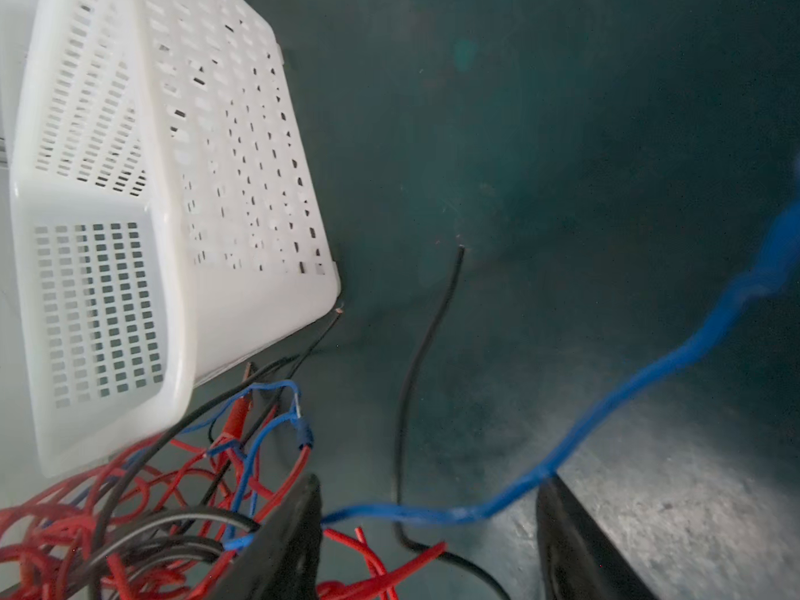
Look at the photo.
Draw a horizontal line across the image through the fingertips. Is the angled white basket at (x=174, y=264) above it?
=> yes
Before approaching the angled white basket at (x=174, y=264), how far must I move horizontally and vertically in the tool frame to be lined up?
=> left 89 millimeters; up 28 millimeters
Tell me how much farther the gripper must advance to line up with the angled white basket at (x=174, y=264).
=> 63 millimeters
